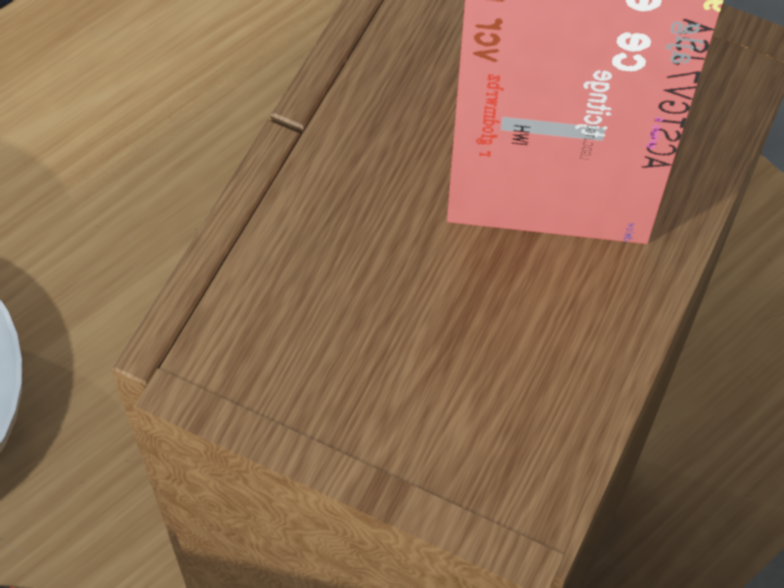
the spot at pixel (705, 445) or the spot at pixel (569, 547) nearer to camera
The spot at pixel (569, 547)
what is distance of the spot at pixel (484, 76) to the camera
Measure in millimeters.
About 496 mm
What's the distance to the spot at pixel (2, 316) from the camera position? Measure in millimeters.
About 992 mm
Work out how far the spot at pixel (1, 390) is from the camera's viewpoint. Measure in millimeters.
About 1009 mm
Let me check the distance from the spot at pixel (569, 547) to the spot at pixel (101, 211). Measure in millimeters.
About 652 mm
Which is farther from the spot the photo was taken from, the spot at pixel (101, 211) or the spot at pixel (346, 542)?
The spot at pixel (101, 211)
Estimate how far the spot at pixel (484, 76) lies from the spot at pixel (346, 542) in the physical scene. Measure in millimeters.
About 175 mm
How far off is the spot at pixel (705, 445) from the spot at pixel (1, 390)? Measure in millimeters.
About 451 mm
